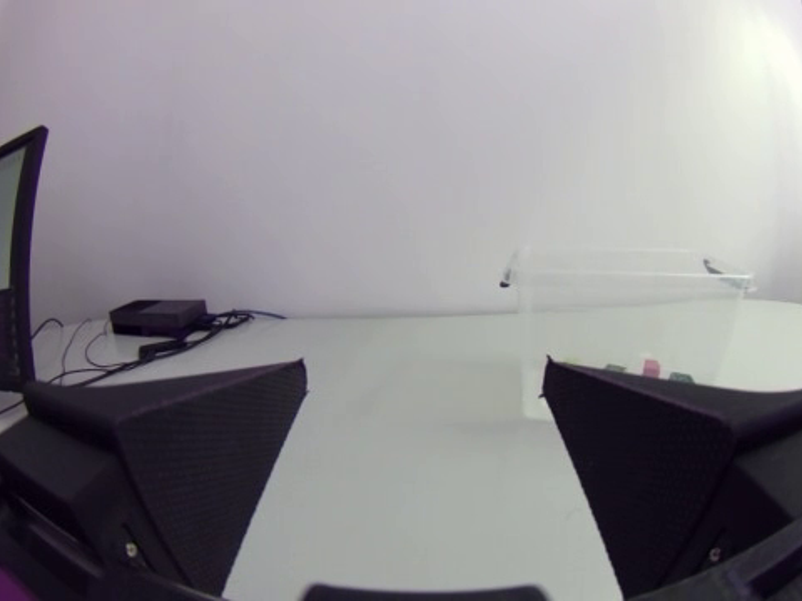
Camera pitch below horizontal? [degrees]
about 16 degrees
